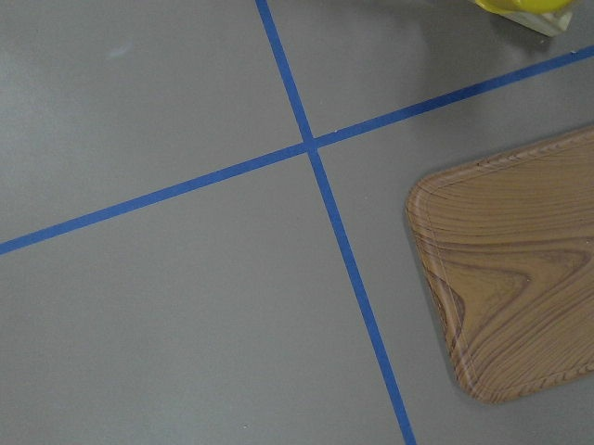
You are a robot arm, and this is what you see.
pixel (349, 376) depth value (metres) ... 0.402
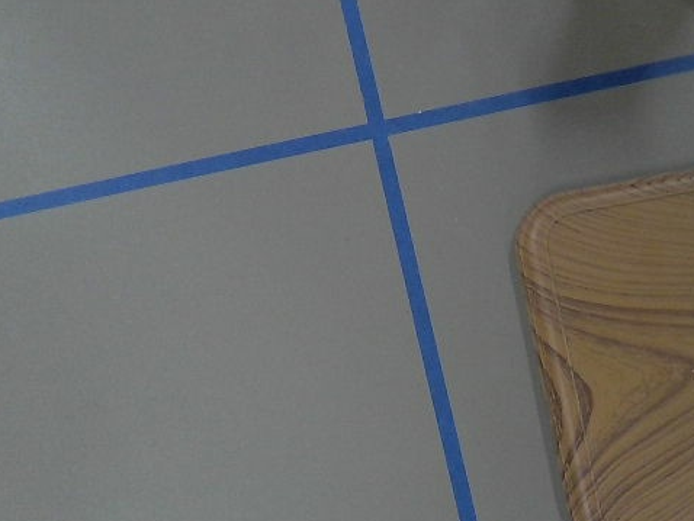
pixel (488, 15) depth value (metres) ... 0.415
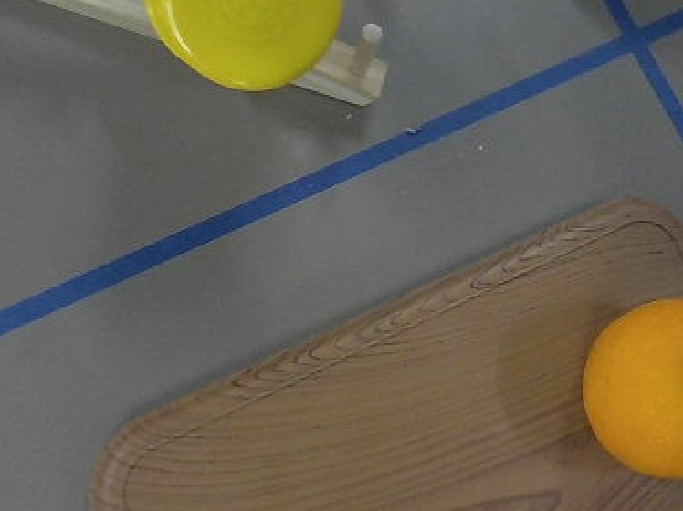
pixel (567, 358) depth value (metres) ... 0.387
